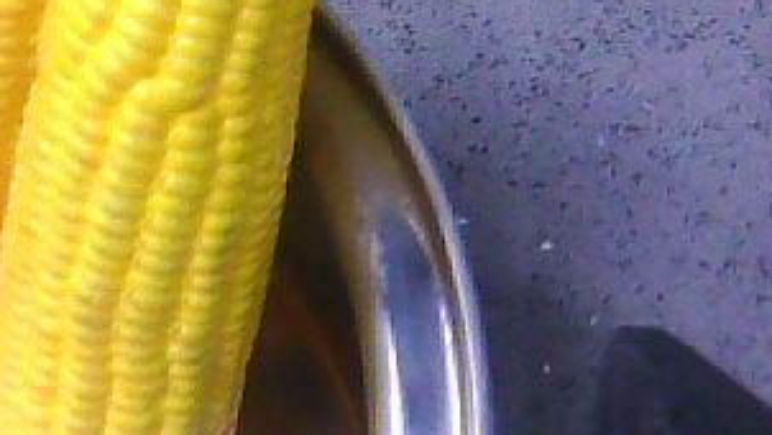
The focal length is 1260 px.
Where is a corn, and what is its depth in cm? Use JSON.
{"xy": [152, 165], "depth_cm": 19.6}
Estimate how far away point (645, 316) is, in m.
0.335
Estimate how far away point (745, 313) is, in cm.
33.2
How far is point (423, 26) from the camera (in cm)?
39.2
